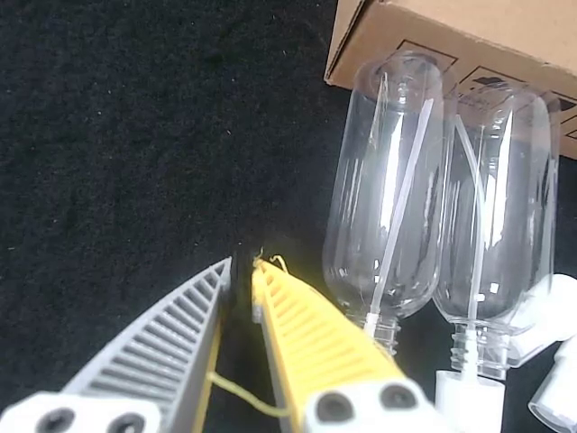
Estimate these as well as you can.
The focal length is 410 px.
(1) From where this photo was taken, how far away is the spot at pixel 253,175 in inches? Return JSON.
Solution: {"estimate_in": 6.8}
(2) Which one is less deep in the scene, the spot at pixel 92,70 or the spot at pixel 241,410? Return JSON.
Solution: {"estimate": "spot at pixel 241,410"}
(3) Could you estimate how far the spot at pixel 190,119 is from the camera in inches? Return JSON.
Solution: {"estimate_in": 6.8}
(4) what is distance between the spot at pixel 190,119 and the spot at pixel 161,186
Measure in inches. Return JSON.
Solution: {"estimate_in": 1.3}
(5) So how far away from us is the spot at pixel 181,221 in this picture in inches? Return JSON.
Solution: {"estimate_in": 6.3}
(6) From the camera, how far is the spot at pixel 161,186 in inches? Return JSON.
Solution: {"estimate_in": 6.4}
(7) What distance is the spot at pixel 162,226 from the camera at in inches? Return JSON.
Solution: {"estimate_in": 6.2}
